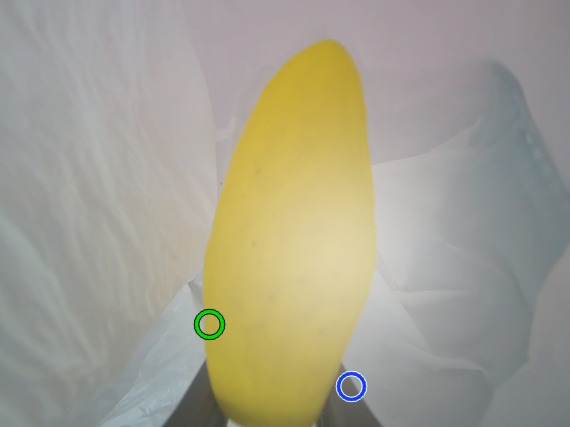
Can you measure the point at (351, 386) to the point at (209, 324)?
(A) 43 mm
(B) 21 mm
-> A
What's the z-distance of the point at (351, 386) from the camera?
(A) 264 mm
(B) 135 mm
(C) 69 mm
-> C
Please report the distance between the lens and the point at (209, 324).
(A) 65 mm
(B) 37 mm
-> A
